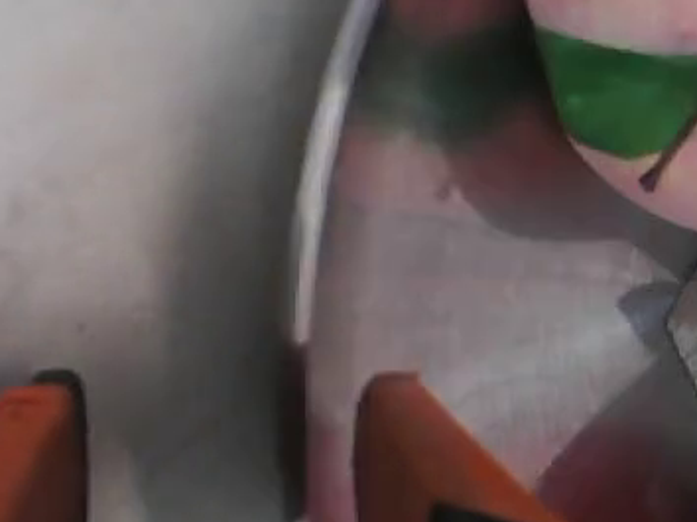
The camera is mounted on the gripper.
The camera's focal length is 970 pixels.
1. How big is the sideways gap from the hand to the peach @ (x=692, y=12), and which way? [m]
right: 0.056
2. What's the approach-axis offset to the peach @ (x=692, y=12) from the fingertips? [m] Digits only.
0.017
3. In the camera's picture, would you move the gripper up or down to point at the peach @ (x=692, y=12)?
up
